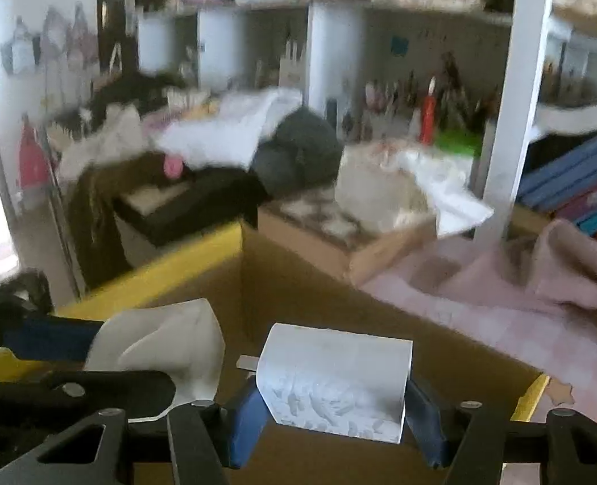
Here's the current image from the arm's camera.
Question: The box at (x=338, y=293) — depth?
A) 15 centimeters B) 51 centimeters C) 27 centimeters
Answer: C

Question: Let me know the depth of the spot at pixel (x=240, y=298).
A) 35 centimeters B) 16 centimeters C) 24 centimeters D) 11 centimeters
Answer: A

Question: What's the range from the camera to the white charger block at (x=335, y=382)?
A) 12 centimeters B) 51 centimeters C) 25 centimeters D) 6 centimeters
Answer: A

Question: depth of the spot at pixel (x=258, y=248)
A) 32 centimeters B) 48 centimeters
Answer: A

